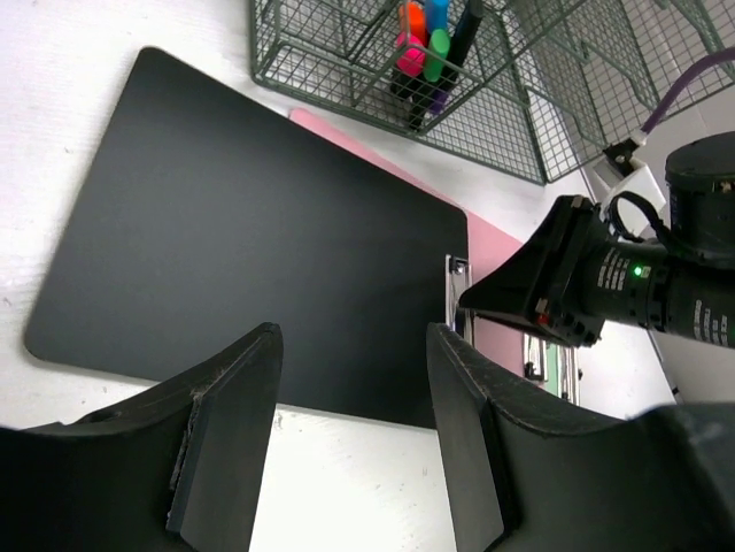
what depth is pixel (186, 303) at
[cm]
It's about 26.2 cm away.
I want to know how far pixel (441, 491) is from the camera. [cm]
Depth: 32.6 cm.
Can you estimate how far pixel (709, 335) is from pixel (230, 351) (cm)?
Around 27.3 cm.
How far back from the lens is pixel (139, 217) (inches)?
I'd say 10.3 in.
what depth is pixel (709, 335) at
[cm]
Around 25.8 cm.
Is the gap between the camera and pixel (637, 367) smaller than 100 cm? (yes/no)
yes
